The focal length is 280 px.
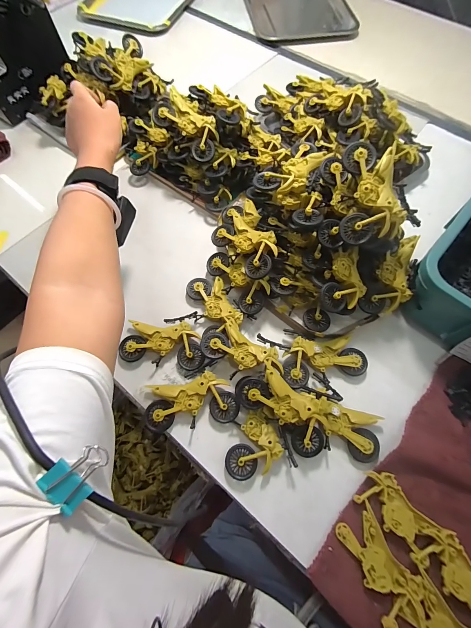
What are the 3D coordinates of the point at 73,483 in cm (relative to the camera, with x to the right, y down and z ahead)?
(-8.9, 9.2, 15.2)

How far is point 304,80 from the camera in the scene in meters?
0.602

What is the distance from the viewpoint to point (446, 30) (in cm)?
75.6

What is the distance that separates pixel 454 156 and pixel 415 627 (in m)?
0.729

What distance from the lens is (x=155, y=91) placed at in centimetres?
55.1

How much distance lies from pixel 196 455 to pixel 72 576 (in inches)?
8.63

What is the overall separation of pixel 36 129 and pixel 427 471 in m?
0.892

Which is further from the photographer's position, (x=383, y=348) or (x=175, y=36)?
(x=175, y=36)

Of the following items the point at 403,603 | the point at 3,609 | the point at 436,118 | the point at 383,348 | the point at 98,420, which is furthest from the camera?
the point at 436,118

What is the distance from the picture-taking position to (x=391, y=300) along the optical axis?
390 millimetres

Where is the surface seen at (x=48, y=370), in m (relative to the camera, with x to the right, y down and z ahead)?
(-0.123, 0.037, 0.183)

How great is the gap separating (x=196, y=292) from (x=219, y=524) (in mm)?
414

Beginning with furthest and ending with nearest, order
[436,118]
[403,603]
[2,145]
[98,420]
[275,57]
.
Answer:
1. [275,57]
2. [436,118]
3. [2,145]
4. [403,603]
5. [98,420]

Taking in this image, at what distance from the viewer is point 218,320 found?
1.364 ft

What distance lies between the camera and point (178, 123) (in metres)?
0.444

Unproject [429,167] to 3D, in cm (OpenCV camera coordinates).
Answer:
(37.9, -28.6, 54.3)

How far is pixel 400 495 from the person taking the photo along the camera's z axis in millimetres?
320

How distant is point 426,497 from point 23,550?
1.280ft

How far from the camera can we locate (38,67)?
0.556m

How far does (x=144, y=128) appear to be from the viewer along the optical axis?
500 millimetres

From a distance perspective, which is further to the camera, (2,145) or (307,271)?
(2,145)

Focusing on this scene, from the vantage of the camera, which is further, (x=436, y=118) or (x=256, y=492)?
(x=436, y=118)

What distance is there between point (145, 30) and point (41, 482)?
0.992 meters
